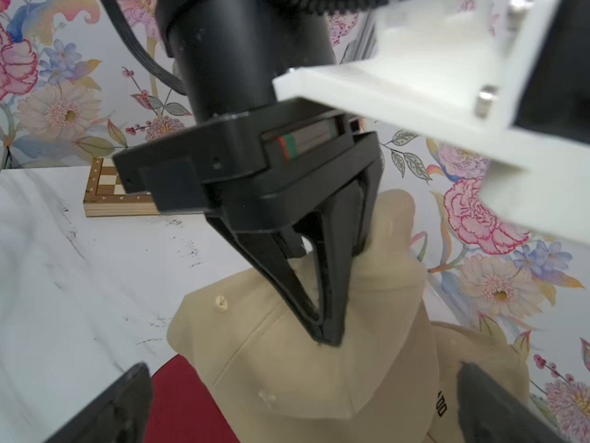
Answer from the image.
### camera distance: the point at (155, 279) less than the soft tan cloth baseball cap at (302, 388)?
No

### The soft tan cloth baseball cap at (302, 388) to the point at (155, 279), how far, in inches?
Roughly 15.6 in

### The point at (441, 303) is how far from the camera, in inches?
Roughly 23.8 in

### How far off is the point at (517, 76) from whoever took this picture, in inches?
Roughly 2.5 in

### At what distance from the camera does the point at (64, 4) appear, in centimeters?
Roughly 50.2 cm

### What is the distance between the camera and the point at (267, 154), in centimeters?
Roughly 7.6 cm

